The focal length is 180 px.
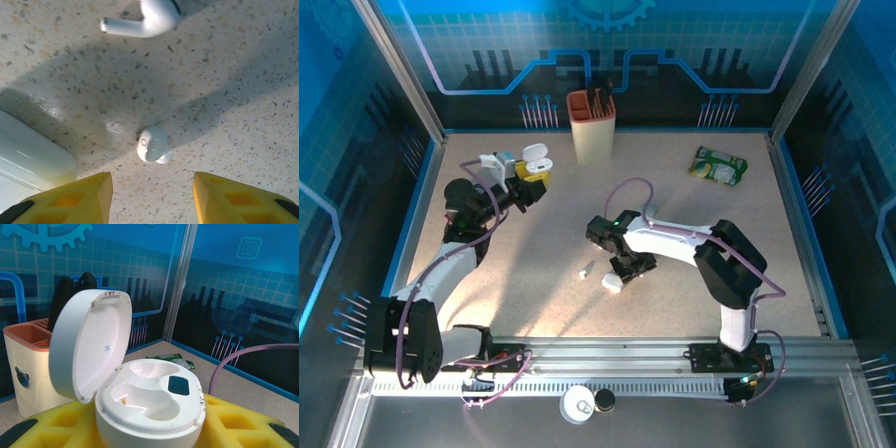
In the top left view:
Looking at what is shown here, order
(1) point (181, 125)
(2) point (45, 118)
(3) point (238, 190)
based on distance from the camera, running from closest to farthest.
(3) point (238, 190) → (2) point (45, 118) → (1) point (181, 125)

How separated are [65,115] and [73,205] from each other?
0.143ft

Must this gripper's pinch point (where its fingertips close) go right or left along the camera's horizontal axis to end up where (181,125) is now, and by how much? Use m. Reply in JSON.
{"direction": "right", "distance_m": 0.018}

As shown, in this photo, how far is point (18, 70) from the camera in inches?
3.13

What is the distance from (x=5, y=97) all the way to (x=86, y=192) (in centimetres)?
5.8

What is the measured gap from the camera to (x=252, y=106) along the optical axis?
120mm

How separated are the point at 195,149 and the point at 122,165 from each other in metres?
0.051

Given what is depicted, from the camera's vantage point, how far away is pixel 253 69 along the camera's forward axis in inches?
4.23

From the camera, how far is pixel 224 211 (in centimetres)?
5.7

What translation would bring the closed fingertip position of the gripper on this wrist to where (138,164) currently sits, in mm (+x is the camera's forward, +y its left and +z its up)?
(27, 9, 1)

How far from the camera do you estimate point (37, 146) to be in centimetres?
8.5

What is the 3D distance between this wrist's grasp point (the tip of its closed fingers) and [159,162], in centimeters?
2.0

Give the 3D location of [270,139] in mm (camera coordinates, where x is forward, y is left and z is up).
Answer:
(140, -92, -20)

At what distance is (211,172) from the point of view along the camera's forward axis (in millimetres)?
140

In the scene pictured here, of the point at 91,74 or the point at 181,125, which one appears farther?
the point at 181,125

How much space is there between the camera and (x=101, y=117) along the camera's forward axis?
0.099 meters

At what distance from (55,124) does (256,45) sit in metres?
0.117

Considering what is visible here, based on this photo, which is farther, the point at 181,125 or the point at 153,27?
the point at 181,125

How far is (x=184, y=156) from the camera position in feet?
0.413

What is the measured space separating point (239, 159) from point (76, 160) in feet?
0.389

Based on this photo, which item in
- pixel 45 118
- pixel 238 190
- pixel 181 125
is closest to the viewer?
pixel 238 190

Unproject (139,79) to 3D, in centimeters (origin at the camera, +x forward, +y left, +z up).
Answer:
(9.4, 0.6, 1.7)

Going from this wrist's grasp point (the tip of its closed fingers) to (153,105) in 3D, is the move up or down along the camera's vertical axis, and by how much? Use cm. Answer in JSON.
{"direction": "up", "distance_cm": 3.9}

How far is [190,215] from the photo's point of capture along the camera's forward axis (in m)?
0.160

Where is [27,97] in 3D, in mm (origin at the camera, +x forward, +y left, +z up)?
(85, 58, 8)

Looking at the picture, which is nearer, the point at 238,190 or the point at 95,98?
the point at 238,190

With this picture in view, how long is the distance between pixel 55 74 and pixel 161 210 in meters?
0.127
